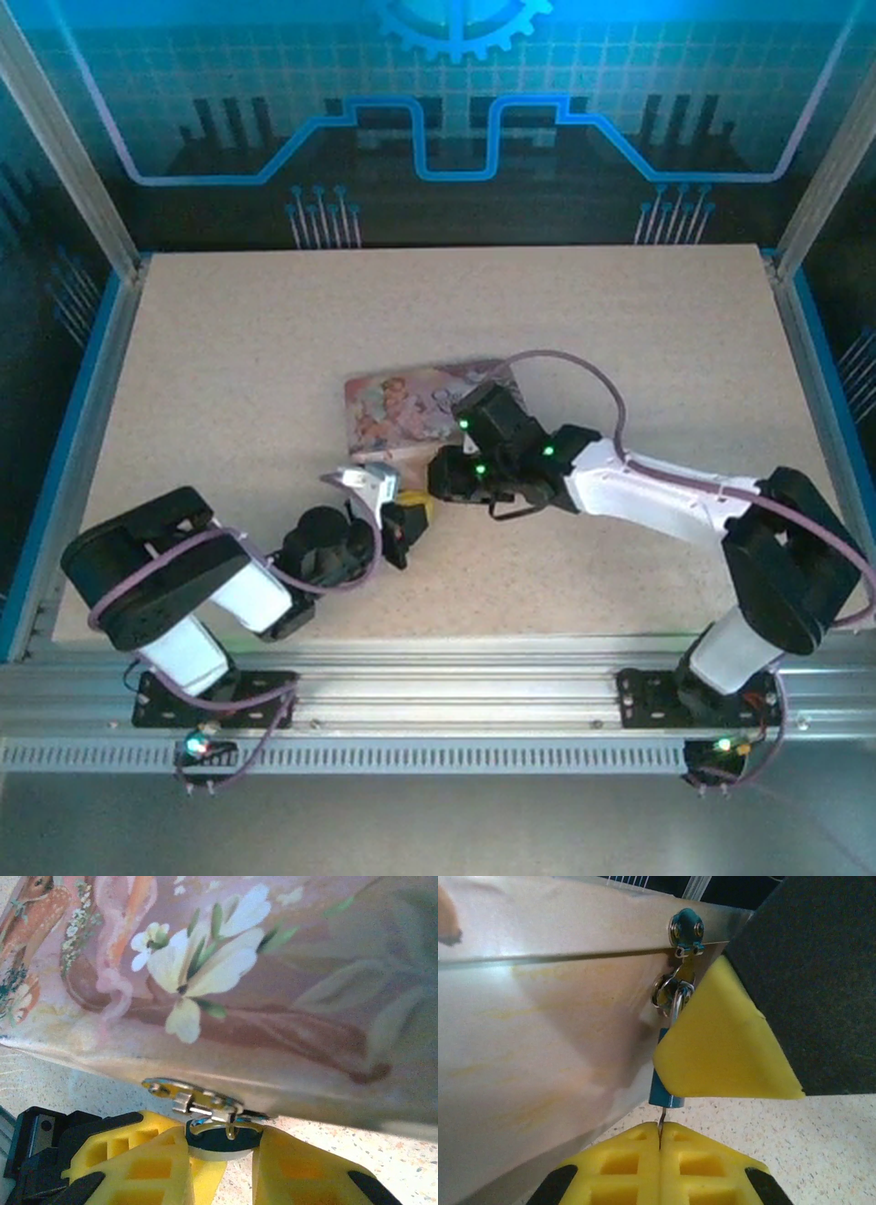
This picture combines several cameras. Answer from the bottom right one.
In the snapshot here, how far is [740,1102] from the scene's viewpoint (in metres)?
0.25

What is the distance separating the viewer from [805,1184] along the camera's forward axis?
8.24 inches

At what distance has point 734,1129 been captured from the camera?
0.721ft

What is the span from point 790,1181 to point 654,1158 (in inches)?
7.51

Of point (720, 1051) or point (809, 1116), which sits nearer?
point (720, 1051)

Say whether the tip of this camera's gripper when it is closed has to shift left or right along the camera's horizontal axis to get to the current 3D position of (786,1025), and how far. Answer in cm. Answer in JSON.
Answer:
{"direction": "right", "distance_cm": 2.4}

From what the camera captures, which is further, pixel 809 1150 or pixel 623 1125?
pixel 809 1150

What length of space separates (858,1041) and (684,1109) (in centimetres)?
17.5

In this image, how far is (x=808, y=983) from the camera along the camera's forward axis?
0.05 meters

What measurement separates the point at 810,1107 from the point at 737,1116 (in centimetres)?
11.4

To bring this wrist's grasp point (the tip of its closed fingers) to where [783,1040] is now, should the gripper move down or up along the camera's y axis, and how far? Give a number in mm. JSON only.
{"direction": "up", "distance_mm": 34}

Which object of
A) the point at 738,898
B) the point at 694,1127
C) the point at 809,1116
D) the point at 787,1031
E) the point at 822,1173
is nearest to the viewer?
the point at 787,1031

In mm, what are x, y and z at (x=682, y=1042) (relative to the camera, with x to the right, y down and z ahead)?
(7, 1, 72)

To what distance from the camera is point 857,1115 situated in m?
0.32

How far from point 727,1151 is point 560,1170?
0.140 feet

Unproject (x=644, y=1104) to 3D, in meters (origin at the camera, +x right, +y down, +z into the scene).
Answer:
(-0.009, 0.048, 0.199)

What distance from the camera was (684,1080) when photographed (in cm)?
7.6

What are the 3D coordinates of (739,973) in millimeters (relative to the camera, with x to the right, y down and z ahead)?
(17, -14, 55)

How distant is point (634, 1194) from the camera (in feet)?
0.19

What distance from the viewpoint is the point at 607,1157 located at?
71 millimetres

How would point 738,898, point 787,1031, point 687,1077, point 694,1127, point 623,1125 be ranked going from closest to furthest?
point 787,1031
point 687,1077
point 623,1125
point 694,1127
point 738,898

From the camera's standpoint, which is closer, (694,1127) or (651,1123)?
(651,1123)

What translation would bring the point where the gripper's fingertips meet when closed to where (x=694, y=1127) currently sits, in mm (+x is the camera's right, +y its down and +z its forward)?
(27, 33, 110)

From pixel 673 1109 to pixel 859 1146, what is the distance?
0.22m

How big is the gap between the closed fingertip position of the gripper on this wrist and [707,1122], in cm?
13.0

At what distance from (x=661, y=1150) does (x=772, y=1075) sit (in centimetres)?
3.6

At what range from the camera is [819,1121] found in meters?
0.28
